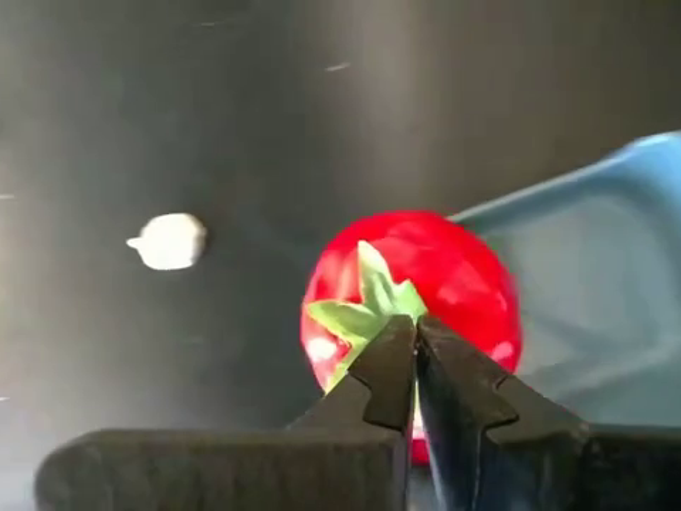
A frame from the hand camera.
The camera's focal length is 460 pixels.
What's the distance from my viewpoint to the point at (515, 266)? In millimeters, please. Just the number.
278
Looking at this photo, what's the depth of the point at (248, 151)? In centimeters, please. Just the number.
31.0
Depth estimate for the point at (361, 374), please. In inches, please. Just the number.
2.9
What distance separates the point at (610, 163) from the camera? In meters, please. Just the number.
0.266
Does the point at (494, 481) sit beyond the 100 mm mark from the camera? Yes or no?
No.
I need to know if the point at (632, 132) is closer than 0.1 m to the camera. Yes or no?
No.
